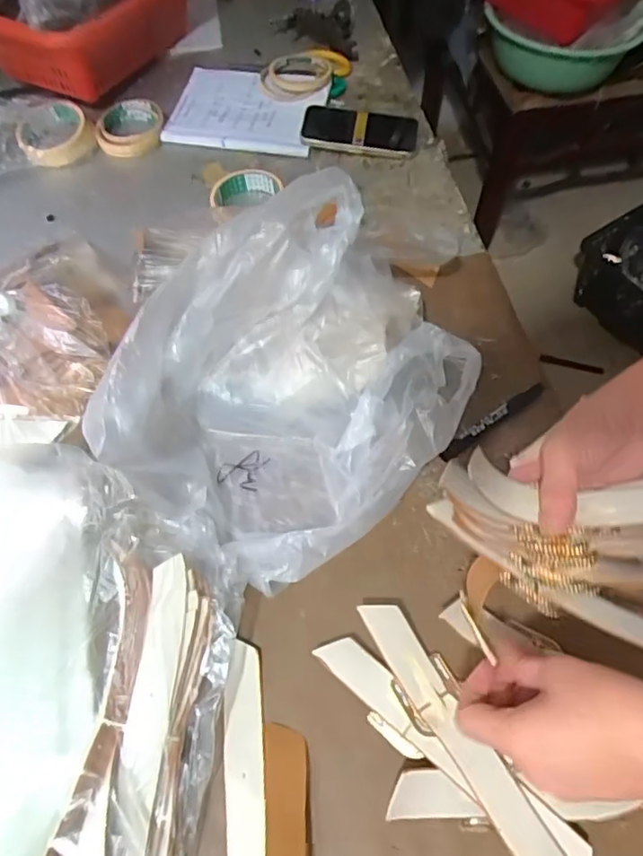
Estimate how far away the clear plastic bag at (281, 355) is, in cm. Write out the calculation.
Opposite edges: (92, 455), (358, 190)
Actual span parallel to the image plane: about 33.6 cm
Apparent span = sqrt((358 - 92)^2 + (455 - 190)^2) = 375 px
Focal length: about 560 px
Depth = focal length * actual span / apparent span = 560 * 33.6 / 375 = 50.2 cm
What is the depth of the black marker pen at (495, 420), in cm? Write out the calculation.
Opposite edges: (439, 456), (543, 387)
Actual span parallel to the image plane: about 12.2 cm
Apparent span = sqrt((543 - 439)^2 + (456 - 387)^2) = 125 px
Depth = focal length * actual span / apparent span = 560 * 12.2 / 125 = 54.7 cm
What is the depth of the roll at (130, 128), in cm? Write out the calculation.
Opposite edges: (96, 127), (162, 127)
Actual span parallel to the image plane: about 9.0 cm
Apparent span = 162 - 96 = 66 px
Depth = focal length * actual span / apparent span = 560 * 9.0 / 66 = 76.4 cm
